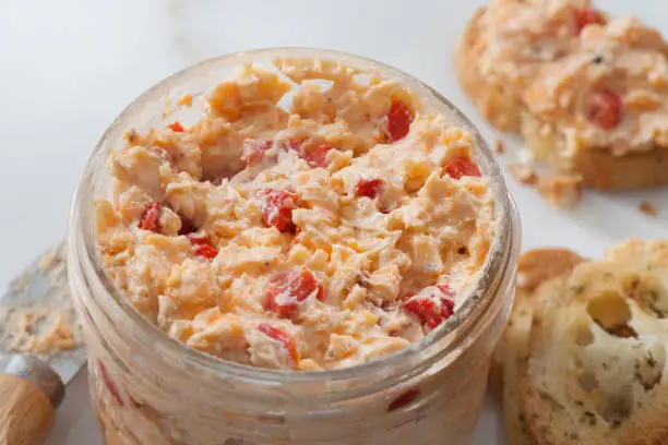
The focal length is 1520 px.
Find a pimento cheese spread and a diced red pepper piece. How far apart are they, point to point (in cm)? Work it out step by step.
Pimento cheese spread: pixel (297, 219), depth ≈ 28.7 cm
Diced red pepper piece: pixel (291, 291), depth ≈ 27.7 cm
Difference in the image plane ≈ 1.3 cm
Depth difference = 28.7 − 27.7 = 1.0 cm
Total distance = √(difference in the image plane² + depth difference²) = √(1.3² + 1.0²) = 1.6 cm
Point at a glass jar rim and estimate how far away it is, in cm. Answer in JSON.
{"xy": [242, 371], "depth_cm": 26.6}
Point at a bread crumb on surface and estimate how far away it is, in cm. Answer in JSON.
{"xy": [561, 190], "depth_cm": 37.6}
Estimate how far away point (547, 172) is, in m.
0.38
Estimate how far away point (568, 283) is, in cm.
34.2
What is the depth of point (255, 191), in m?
0.30
